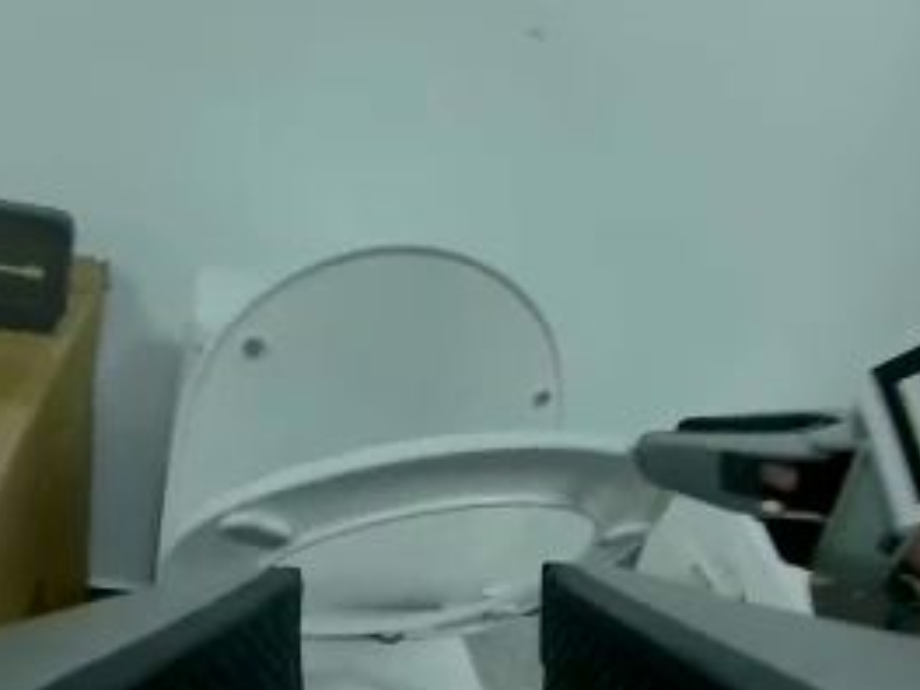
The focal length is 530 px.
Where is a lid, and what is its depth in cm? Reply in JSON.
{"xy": [376, 345], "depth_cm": 43.2}
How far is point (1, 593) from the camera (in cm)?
27.4
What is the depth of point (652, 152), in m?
0.69
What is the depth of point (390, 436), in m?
0.47
